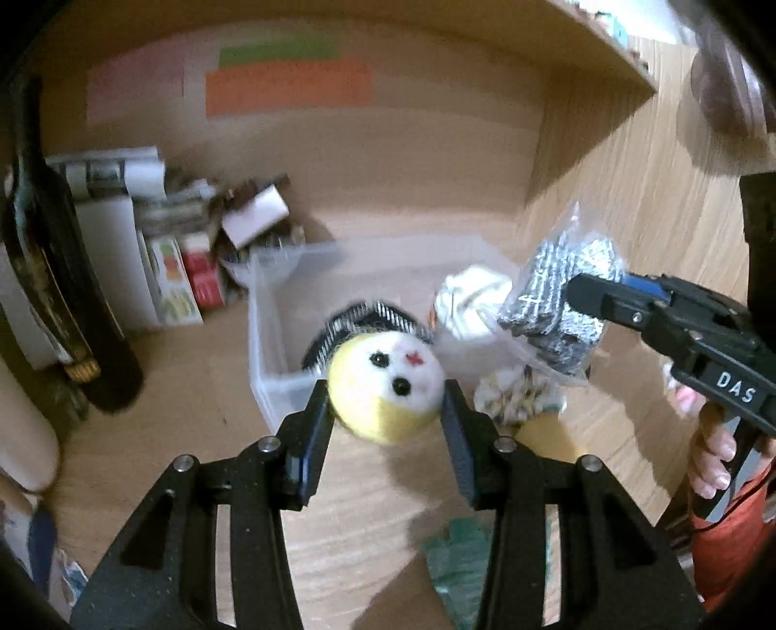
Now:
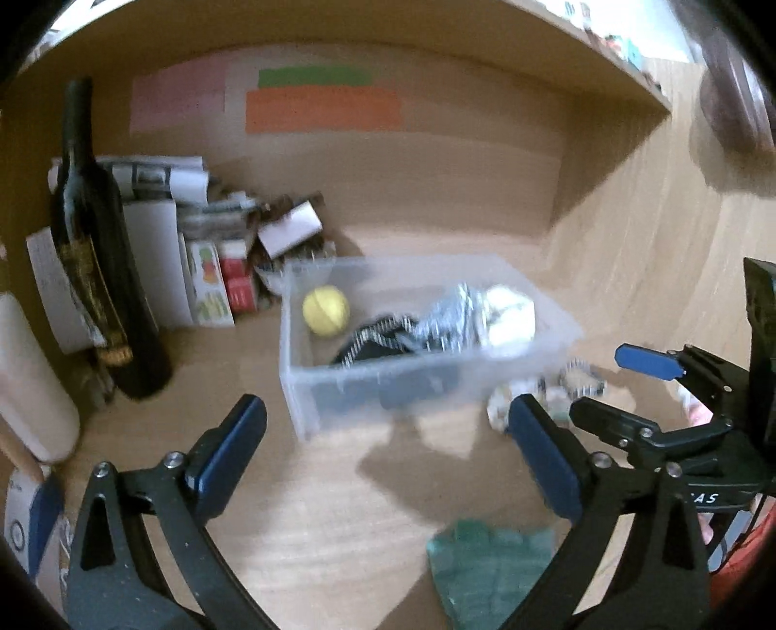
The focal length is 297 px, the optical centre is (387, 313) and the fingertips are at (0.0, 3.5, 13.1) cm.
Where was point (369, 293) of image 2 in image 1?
[340, 279]
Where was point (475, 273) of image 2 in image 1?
[450, 253]
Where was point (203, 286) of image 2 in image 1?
[167, 284]
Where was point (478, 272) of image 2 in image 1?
[454, 251]
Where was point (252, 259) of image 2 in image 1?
[217, 251]
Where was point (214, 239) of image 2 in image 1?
[175, 233]
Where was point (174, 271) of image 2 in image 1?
[135, 272]
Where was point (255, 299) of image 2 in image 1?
[222, 293]
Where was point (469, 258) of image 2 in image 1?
[443, 237]
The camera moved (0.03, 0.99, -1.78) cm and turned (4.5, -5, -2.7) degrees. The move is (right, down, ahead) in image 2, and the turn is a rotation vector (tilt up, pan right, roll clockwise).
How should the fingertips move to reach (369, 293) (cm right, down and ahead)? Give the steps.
Same point in image 1: (340, 279)
Lens distortion: small
Corrected for the turn = (340, 279) rotated by (-4.5, 5, 2.7) degrees = (368, 301)
Disparity in y = 301 - 293 = 8 px, too small to triangulate
Depth by eye ~ 33.3 cm
Right of the camera = (x - centre x) * depth / focal length = (369 - 387) * 33.3 / 297 = -2.0 cm
Down from the camera = (y - centre y) * depth / focal length = (293 - 313) * 33.3 / 297 = -2.2 cm
Offset = (right, down, depth) - fingertips = (-2.0, -2.2, 33.3) - (0.0, 3.5, 13.1) = (-2.0, -5.7, 20.2) cm
Between the fingers? no
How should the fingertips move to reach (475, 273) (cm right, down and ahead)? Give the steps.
Same point in image 1: (450, 253)
Lens distortion: small
Corrected for the turn = (450, 253) rotated by (-4.5, 5, 2.7) degrees = (479, 280)
Disparity in y = 280 - 273 = 7 px, too small to triangulate
Depth by eye ~ 35.8 cm
Right of the camera ~ 10.9 cm
Down from the camera ~ -5.0 cm
Offset = (right, down, depth) - fingertips = (10.9, -5.0, 35.8) - (0.0, 3.5, 13.1) = (10.9, -8.5, 22.7) cm
Between the fingers? no
